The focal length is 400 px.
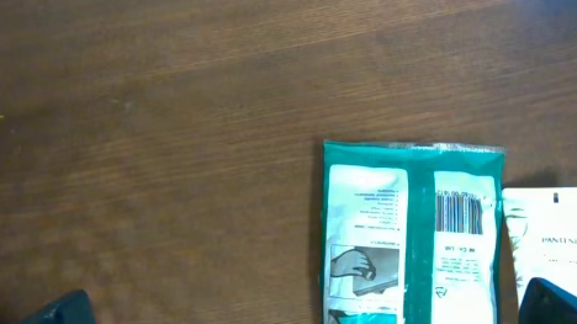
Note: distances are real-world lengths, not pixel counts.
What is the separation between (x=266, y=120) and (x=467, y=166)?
16.9 cm

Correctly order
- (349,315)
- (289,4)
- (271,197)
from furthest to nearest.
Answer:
(289,4), (271,197), (349,315)

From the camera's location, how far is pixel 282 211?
0.332 m

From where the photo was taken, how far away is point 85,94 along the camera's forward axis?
0.376 metres

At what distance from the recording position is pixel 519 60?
33.5 centimetres

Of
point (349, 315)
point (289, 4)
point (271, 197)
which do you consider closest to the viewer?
point (349, 315)

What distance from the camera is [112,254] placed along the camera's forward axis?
0.341 metres

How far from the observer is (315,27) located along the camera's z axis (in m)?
0.364

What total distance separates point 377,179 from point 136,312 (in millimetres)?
225

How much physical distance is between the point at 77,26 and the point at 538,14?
0.425 meters

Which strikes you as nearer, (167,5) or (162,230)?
(162,230)

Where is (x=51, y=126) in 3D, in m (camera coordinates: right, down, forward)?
(-0.219, -0.033, 0.373)

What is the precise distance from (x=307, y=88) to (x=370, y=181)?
101mm

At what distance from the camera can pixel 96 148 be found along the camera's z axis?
1.193 ft

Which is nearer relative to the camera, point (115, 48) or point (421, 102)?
point (421, 102)

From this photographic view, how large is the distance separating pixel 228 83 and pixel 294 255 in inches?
6.39

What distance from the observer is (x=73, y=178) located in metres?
0.360

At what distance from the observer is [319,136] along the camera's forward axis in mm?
342

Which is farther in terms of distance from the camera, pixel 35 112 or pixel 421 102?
pixel 35 112

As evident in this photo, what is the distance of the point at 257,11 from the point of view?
374 millimetres

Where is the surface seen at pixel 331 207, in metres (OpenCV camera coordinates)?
(0.033, 0.036, 0.313)

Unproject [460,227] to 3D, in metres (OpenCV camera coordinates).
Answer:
(0.129, 0.049, 0.295)

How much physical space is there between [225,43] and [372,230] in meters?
0.214
